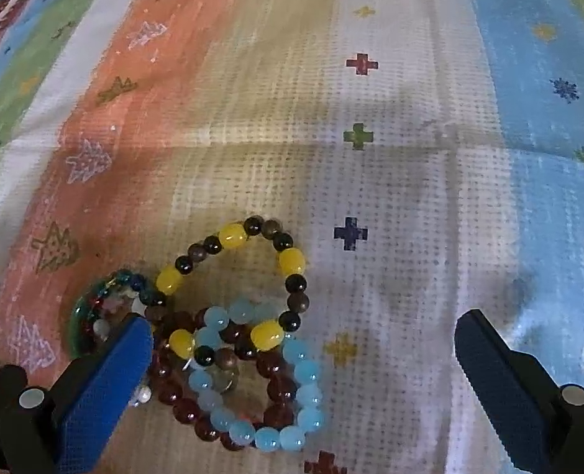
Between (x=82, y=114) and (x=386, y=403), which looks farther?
(x=82, y=114)

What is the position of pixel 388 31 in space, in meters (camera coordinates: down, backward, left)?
(-0.142, -0.231, -0.066)

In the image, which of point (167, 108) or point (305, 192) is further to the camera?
point (167, 108)

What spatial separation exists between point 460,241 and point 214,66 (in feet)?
0.660

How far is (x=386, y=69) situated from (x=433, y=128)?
54 mm

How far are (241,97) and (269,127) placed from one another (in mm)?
34

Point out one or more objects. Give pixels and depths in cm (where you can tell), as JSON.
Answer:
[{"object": "striped cloth", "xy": [435, 119], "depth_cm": 19.9}, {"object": "bracelets", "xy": [243, 330]}]

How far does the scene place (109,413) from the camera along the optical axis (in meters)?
0.082

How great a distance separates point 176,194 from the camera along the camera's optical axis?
0.709 ft

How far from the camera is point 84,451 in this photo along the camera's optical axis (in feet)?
0.223

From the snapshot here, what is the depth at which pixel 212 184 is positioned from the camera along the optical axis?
0.697 feet

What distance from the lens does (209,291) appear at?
0.194 meters

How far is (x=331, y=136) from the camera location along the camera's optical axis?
20.7 centimetres

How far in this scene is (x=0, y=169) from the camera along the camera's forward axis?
0.261 metres

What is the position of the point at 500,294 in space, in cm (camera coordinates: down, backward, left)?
(2.8, -16.1, -9.9)

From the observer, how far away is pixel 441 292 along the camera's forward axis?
0.552 ft

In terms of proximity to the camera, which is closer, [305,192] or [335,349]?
[335,349]

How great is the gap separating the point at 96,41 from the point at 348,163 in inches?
11.15
